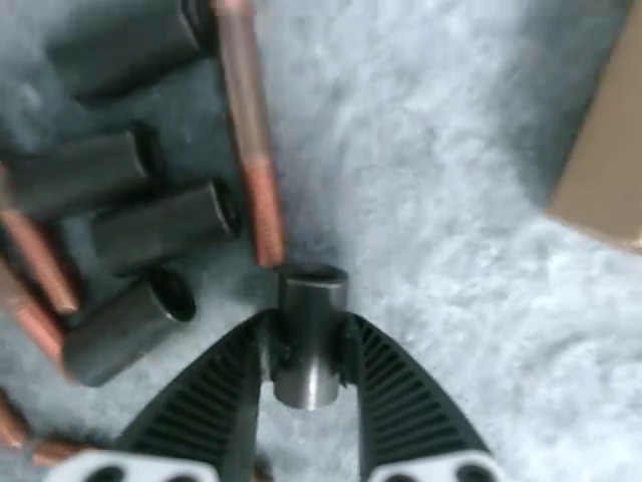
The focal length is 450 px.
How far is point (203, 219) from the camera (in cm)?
10.9
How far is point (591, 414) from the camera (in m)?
0.130
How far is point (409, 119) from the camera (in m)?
0.115
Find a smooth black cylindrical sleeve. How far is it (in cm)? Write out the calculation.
Location: (132, 323)
Endpoints: (107, 302), (144, 354)
Size in the image = √((144 − 107)² + (354 − 302)²) = 64 px
Physical size ≈ 1.6 cm
Distance from the camera = focal length × physical size ÷ size in the image = 450 × 1.6 ÷ 64 = 11.2 cm
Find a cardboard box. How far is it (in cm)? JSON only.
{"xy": [598, 196], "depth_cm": 9.7}
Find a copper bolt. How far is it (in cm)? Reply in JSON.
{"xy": [14, 427], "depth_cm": 13.5}
